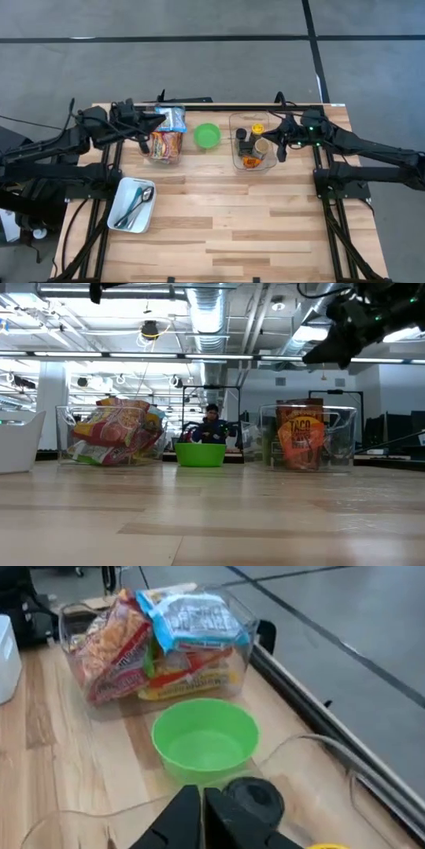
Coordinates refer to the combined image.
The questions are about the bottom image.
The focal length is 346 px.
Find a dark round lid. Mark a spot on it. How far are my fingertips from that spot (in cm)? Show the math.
Where the fingertips would meet: at (203, 802), depth ≈ 10.9 cm
Dark round lid: at (254, 799), depth ≈ 24.1 cm
Forward = object depth - fingertip depth = 24.1 - 10.9 = 13.2 cm
Right of the fingertips ≈ 4.9 cm
Down from the fingertips ≈ 2.1 cm
Distance = √(forward² + right² + down²) = √(13.2² + 4.9² + 2.1²) = 14.2 cm
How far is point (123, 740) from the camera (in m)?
0.446
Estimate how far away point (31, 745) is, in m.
0.446
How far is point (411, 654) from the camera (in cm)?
220.2
